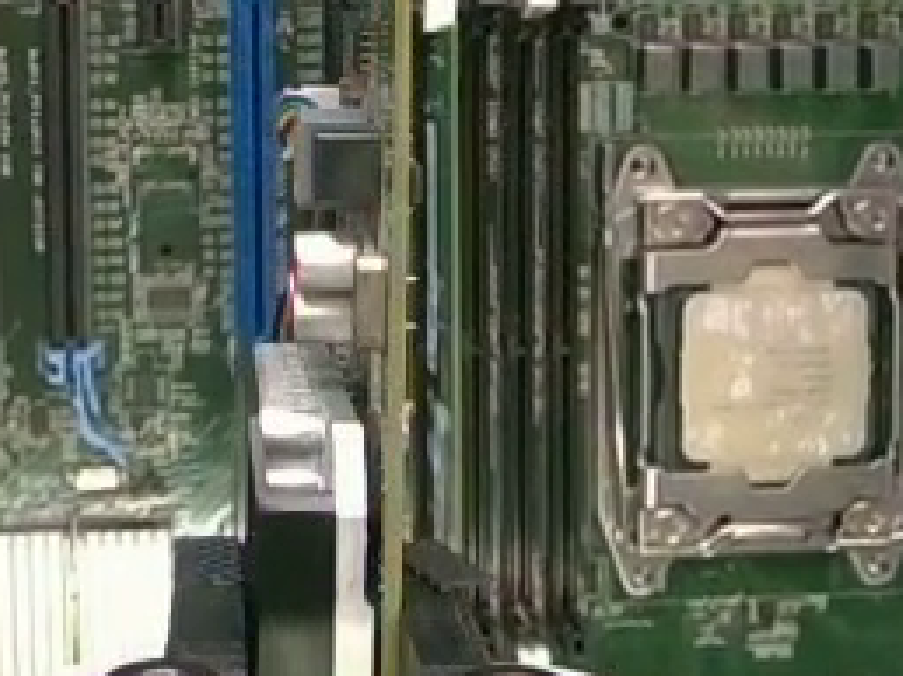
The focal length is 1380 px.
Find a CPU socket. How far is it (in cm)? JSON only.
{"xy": [764, 411], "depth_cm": 30.8}
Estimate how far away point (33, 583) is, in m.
0.30
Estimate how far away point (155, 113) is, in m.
0.30
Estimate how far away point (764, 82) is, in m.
0.31
